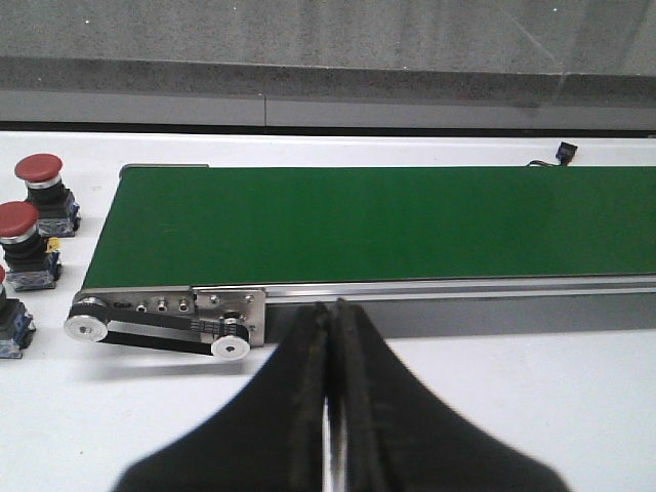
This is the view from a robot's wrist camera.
Which is farther away in this picture, point <179, 57> or point <624, 268>?
A) point <624, 268>
B) point <179, 57>
Answer: B)
Which object lies further away from the lens, point <86, 388> or point <370, 19>?
A) point <370, 19>
B) point <86, 388>
Answer: A)
Given 0.9 m, is point <43, 390> nearer the camera than that?
A) No
B) Yes
Answer: B)
Along the viewing direction, how far away is point <504, 238>?
A) 0.724 m
B) 1.241 m
C) 0.423 m
D) 0.247 m
Answer: C)
How far apart are point <460, 261> and point <179, 57> in real space, point to point?
A) 0.756 m
B) 0.398 m
Answer: B)
what depth is point <460, 261> at
A) 0.237 m
B) 0.398 m
C) 0.141 m
Answer: B)
